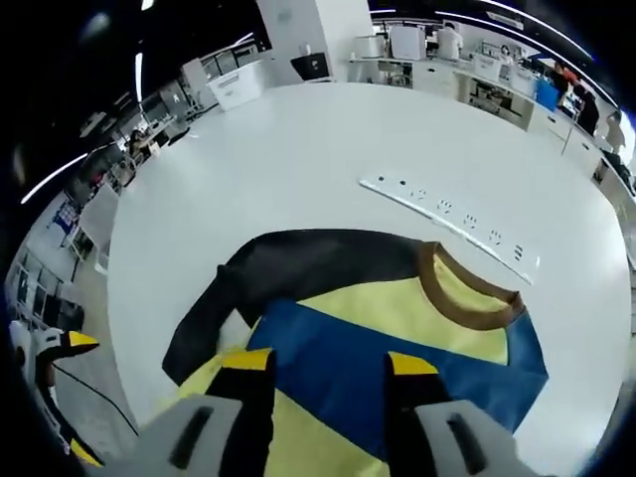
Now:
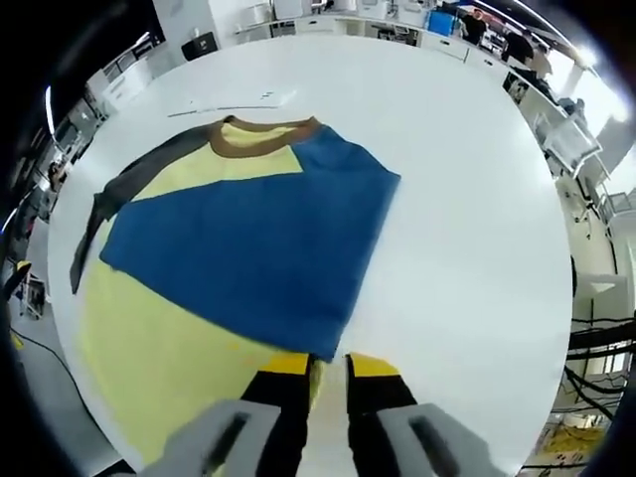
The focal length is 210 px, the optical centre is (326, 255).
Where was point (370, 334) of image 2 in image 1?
out of view
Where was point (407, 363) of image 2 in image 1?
out of view
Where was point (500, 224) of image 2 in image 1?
out of view
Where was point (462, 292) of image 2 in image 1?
out of view
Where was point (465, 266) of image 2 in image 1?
out of view
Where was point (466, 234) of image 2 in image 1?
out of view
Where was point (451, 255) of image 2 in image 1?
out of view
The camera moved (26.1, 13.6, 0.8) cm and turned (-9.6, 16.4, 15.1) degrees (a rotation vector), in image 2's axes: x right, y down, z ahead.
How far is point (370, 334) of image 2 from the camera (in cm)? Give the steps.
In image 1: out of view, so can't triangulate
Depth by eye: about 12.9 cm
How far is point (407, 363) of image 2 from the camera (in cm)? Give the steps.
In image 1: out of view, so can't triangulate
Depth by eye: about 12.0 cm
